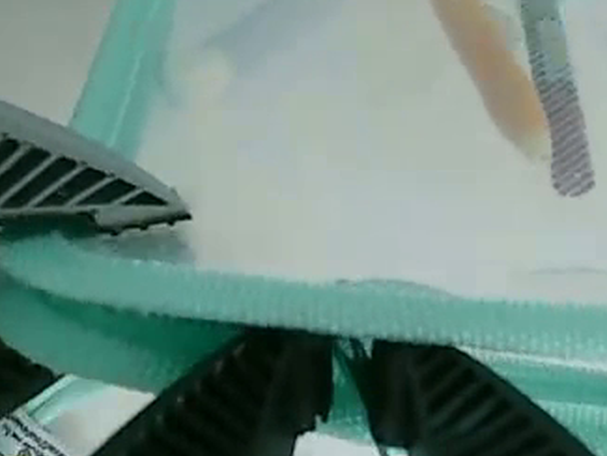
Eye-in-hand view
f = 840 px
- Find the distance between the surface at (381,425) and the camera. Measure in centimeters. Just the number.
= 11.8
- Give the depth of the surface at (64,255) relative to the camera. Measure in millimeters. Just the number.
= 136
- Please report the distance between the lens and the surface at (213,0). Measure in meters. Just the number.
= 0.192
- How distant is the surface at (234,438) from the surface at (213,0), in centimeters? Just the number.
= 11.7
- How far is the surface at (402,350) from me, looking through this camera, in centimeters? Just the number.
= 11.8
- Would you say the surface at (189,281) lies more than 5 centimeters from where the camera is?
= Yep.
